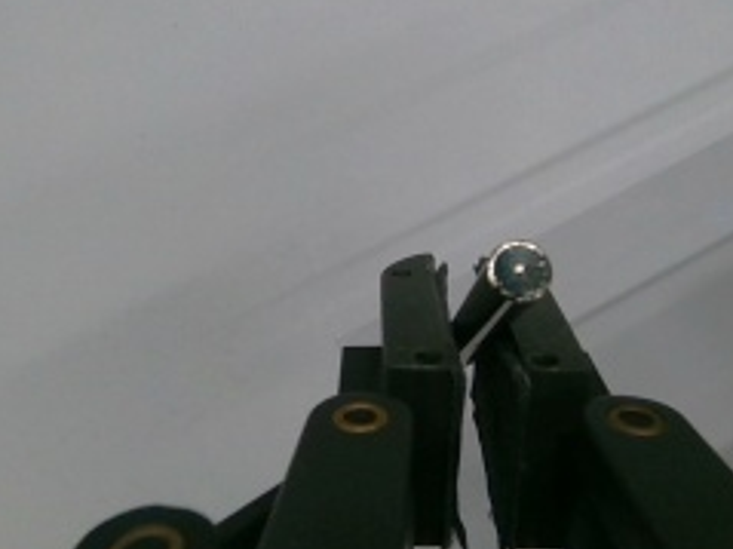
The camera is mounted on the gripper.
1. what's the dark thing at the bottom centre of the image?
a two-finger gripper
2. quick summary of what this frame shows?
A dark two-finger gripper has a small cylindrical part with a shiny round end at its fingertips, against a plain pale grey background.
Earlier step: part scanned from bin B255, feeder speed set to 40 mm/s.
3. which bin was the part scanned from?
bin B255
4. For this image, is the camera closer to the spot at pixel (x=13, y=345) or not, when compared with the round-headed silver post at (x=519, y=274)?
Nope
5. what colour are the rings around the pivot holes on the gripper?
They're a brassy gold colour.
